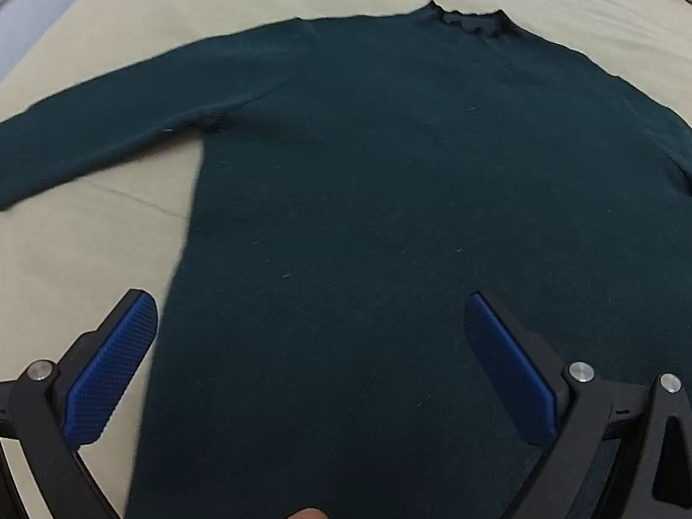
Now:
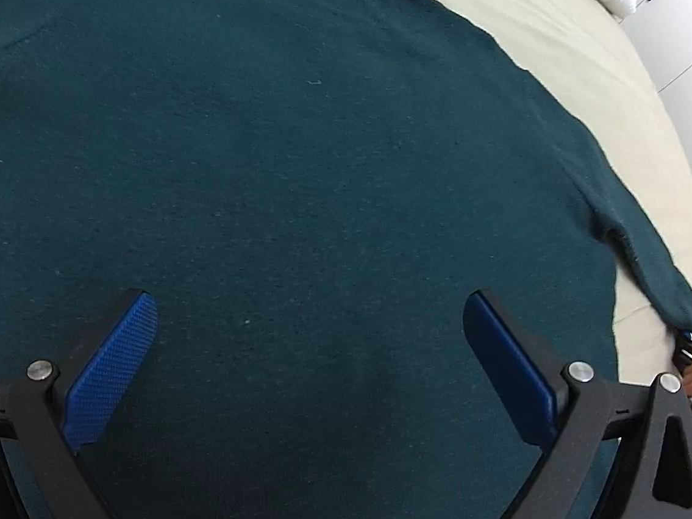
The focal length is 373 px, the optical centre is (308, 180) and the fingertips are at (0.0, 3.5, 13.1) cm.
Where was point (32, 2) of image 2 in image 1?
[262, 68]
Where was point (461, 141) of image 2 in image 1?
[574, 135]
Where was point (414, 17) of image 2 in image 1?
[525, 52]
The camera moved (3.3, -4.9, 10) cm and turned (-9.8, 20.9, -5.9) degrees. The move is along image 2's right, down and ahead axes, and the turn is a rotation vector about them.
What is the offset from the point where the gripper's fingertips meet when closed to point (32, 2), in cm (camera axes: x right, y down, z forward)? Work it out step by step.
Match in image 1: (262, 68)
Lens distortion: too large to triangulate
Estimated depth ~ 16.1 cm
Right of the camera ~ -16.8 cm
Down from the camera ~ -10.8 cm
From the fingertips = (right, down, depth) - fingertips = (-16.8, -10.8, 16.1) - (0.0, 3.5, 13.1) = (-16.8, -14.3, 3.0) cm
Between the fingers? no
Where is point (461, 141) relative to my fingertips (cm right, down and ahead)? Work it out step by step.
Match in image 1: (574, 135)
Lens distortion: too large to triangulate
Estimated depth ~ 23.5 cm
Right of the camera ~ 10.3 cm
Down from the camera ~ -2.6 cm
From the fingertips = (right, down, depth) - fingertips = (10.3, -2.6, 23.5) - (0.0, 3.5, 13.1) = (10.3, -6.1, 10.4) cm
Between the fingers? no
